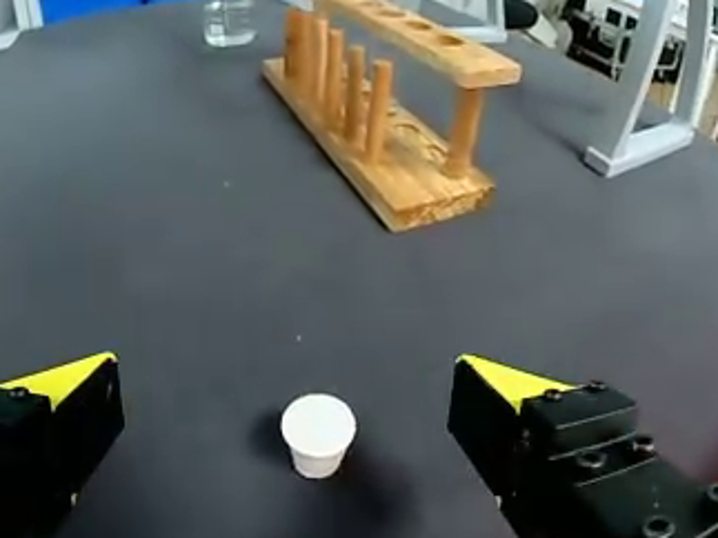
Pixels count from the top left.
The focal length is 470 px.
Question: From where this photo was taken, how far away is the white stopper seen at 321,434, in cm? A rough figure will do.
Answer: Around 13 cm.

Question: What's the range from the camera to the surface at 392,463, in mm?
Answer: The camera is 153 mm from the surface at 392,463.

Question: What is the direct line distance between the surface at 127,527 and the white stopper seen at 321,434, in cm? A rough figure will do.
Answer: roughly 7 cm

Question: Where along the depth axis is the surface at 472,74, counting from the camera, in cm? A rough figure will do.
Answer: The surface at 472,74 sits about 20 cm away.

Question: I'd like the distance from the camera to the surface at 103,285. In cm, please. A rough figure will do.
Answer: Maybe 20 cm.

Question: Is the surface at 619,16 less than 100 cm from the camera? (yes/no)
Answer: No.

